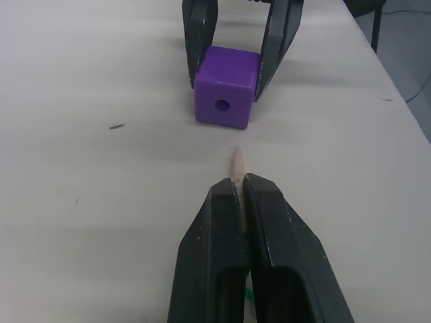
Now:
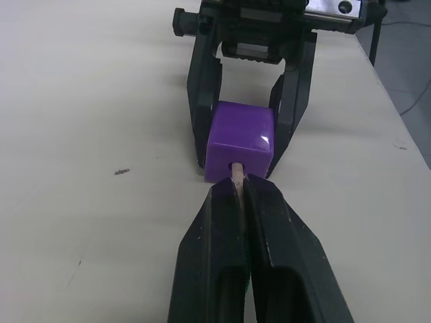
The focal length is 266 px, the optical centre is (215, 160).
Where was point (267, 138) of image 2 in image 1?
moved
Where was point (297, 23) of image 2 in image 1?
out of view
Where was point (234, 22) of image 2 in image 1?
out of view
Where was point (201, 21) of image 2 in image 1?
out of view
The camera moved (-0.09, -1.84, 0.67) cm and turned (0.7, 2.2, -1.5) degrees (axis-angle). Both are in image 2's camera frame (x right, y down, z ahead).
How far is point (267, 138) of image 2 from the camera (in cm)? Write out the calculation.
Same point in image 1: it moved, so can't triangulate
Depth by eye ≈ 11.8 cm
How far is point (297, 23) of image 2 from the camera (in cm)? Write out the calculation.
Same point in image 1: out of view, so can't triangulate
Depth by eye ≈ 12.1 cm
